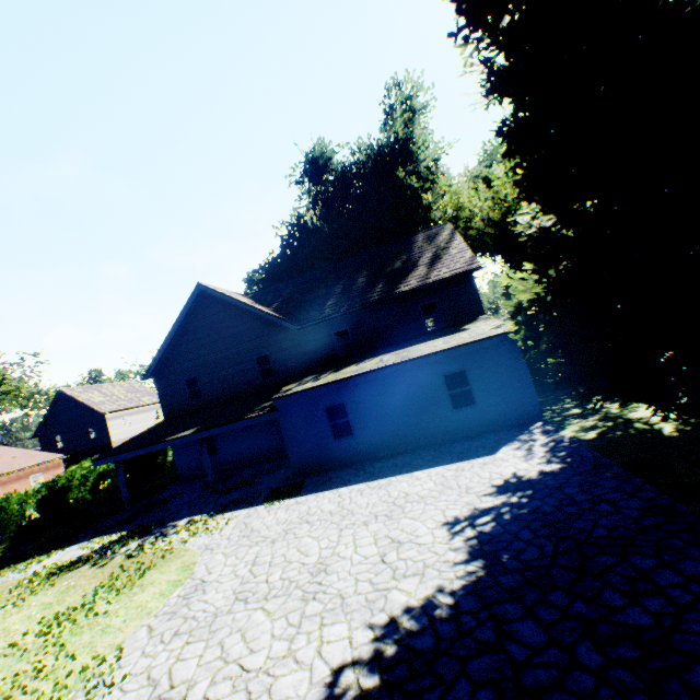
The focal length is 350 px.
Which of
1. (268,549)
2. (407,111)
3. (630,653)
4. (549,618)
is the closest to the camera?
(630,653)

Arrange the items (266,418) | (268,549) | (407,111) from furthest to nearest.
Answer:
(407,111)
(266,418)
(268,549)

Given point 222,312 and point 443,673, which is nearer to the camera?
point 443,673

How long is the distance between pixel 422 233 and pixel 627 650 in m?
22.7

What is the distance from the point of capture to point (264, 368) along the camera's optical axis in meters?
20.8

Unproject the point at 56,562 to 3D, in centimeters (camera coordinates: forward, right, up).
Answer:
(1234, -1036, -750)

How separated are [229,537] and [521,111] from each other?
1375 centimetres

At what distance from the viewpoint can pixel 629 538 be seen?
5367 mm

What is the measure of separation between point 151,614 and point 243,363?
48.5 feet

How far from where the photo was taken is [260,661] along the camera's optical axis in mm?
5043

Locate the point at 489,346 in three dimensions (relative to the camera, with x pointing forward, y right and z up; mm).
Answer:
(13344, 5317, 146)

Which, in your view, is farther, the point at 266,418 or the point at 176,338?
the point at 176,338

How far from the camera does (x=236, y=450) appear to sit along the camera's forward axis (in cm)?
2116

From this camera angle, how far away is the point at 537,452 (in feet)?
32.3

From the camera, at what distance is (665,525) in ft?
17.8

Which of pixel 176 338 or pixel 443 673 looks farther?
pixel 176 338

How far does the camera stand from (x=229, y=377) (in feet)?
69.7

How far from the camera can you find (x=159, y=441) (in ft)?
53.8

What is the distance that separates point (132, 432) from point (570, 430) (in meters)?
48.4

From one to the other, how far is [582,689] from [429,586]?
2406 millimetres

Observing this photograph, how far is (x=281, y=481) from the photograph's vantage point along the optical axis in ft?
48.1

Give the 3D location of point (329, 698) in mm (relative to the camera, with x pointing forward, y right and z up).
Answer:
(4148, -240, -4129)

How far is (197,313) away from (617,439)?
2120 cm
